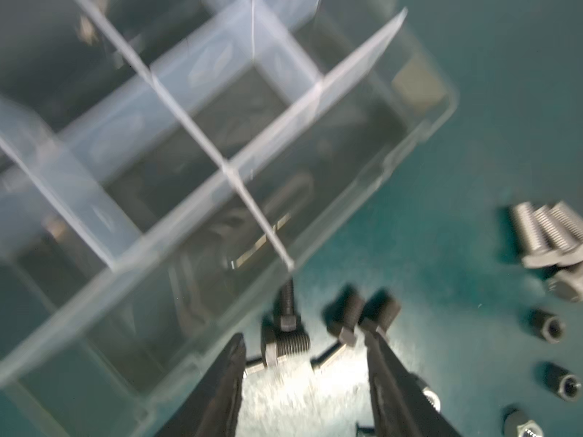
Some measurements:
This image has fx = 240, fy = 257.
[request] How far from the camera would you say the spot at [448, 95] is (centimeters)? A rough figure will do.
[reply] 21
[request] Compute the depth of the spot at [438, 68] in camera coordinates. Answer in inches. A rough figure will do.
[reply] 8
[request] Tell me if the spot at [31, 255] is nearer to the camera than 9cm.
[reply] no
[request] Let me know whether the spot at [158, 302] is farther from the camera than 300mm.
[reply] no
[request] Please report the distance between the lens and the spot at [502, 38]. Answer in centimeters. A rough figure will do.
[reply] 21
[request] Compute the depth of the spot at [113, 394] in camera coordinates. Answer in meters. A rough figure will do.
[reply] 0.18
